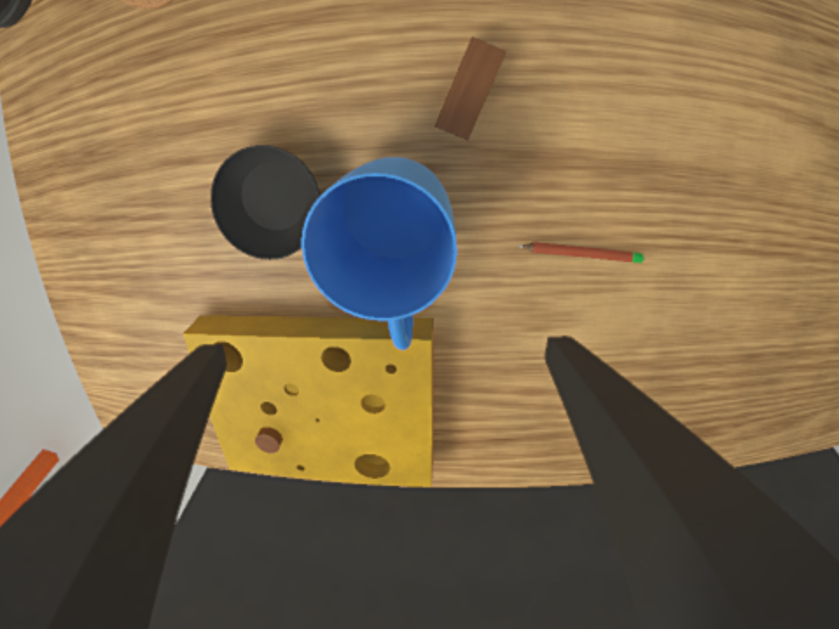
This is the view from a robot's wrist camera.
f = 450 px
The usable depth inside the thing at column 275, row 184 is 2 cm.
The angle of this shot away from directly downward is 28°.
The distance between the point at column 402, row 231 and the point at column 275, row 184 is 10 cm.
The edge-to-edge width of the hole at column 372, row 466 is 3 cm.
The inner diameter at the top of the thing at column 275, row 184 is 8 cm.
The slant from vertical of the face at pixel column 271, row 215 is 90°.
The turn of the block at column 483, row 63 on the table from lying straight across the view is 68°.
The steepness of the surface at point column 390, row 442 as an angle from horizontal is 0°.
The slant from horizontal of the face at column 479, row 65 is 0°.
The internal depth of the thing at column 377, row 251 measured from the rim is 9 cm.
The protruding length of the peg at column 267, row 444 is 1 cm.
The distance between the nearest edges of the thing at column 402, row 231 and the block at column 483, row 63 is 3 cm.
